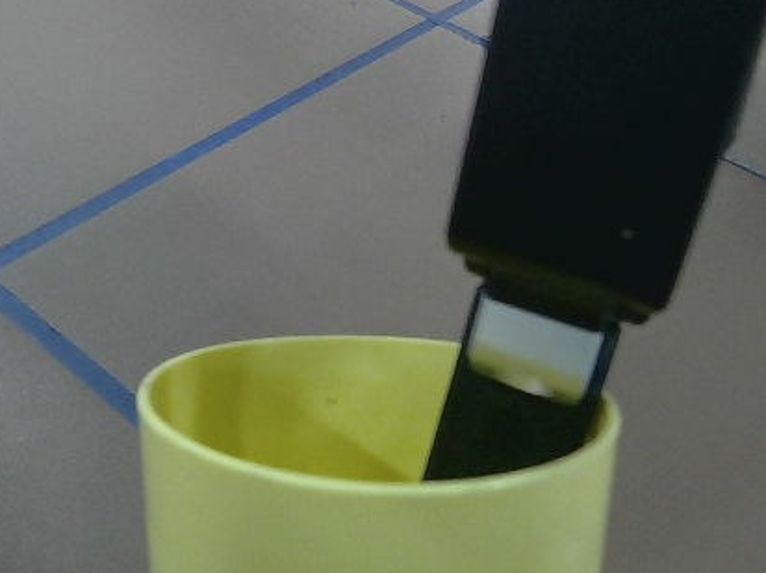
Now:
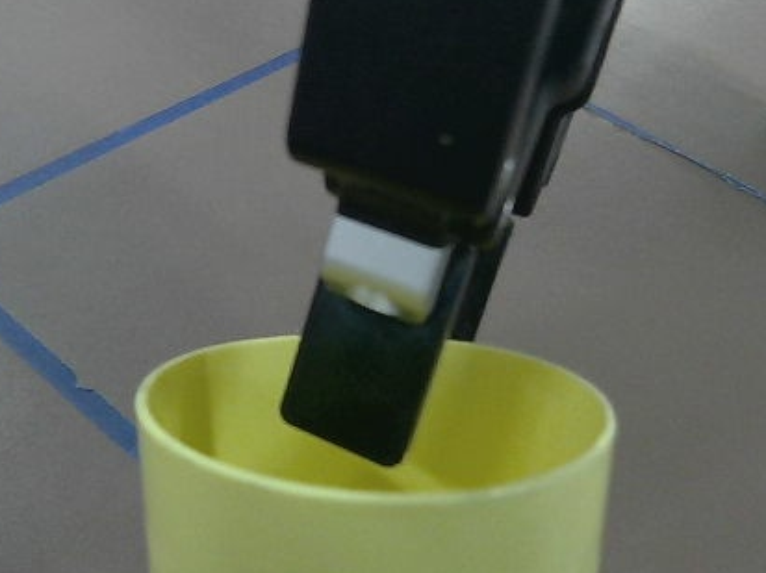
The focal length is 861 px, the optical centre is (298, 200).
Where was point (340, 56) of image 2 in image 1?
moved
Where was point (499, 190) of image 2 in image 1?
moved
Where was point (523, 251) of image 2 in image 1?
hidden
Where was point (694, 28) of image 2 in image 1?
hidden
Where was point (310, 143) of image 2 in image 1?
moved
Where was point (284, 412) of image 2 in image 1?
moved
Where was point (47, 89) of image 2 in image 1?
[97, 118]
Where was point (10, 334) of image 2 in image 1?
[77, 365]
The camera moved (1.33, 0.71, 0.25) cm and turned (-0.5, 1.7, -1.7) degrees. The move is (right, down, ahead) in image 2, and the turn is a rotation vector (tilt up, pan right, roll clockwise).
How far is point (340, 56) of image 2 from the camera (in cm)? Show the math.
Match in image 1: it moved, so can't triangulate
Estimated depth: about 10.9 cm
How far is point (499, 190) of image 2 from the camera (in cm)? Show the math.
Match in image 1: it moved, so can't triangulate
Estimated depth: about 10.9 cm
